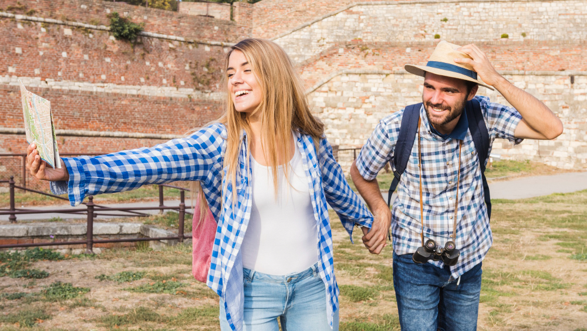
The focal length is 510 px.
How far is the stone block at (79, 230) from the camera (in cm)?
897.7
